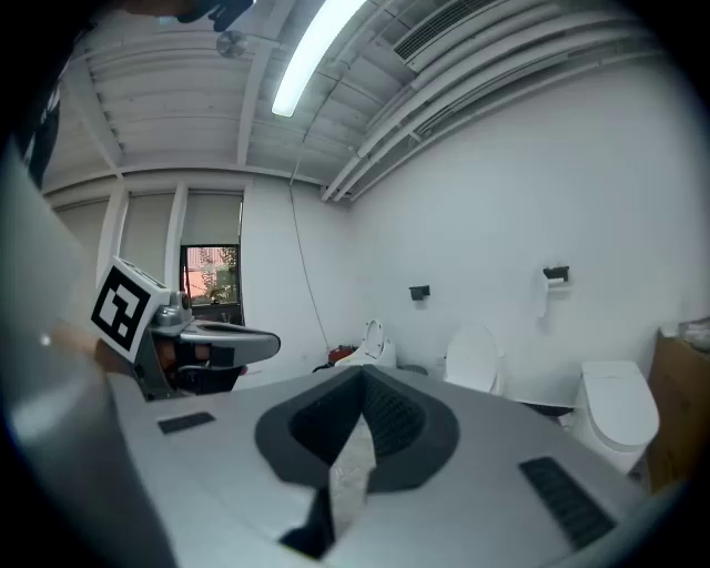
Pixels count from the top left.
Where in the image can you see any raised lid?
column 474, row 357
